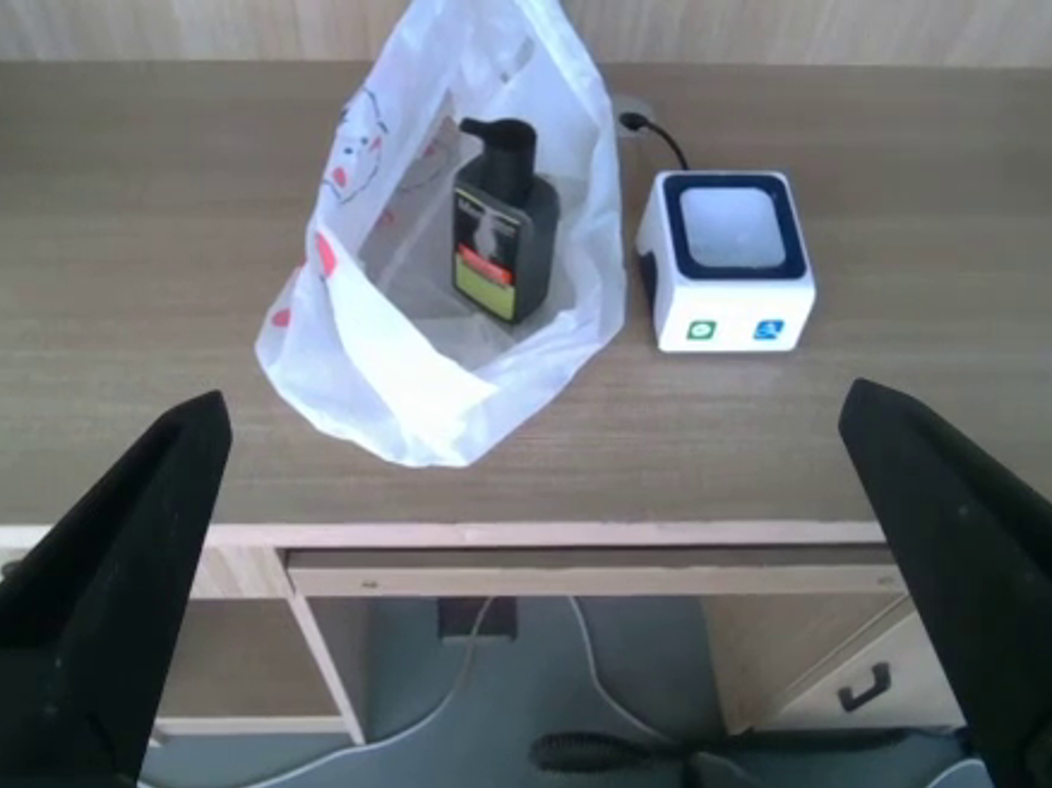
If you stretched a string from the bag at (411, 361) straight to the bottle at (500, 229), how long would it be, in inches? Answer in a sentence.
The straight-line distance between the bag at (411, 361) and the bottle at (500, 229) is 4.5 inches.
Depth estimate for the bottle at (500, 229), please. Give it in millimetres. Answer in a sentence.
From the lens, the bottle at (500, 229) is about 457 millimetres away.
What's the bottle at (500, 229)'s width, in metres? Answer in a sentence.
The real-world width of the bottle at (500, 229) is close to 0.063 metres.
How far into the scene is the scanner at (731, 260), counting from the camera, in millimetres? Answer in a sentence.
The estimated depth of the scanner at (731, 260) from the camera is 479 millimetres.
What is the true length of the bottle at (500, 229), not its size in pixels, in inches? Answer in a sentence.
Based on the photo, the length of the bottle at (500, 229) is estimated at 5.0 inches.
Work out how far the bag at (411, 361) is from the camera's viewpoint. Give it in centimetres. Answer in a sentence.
From the viewpoint of this photo, the bag at (411, 361) is 39.5 centimetres away.
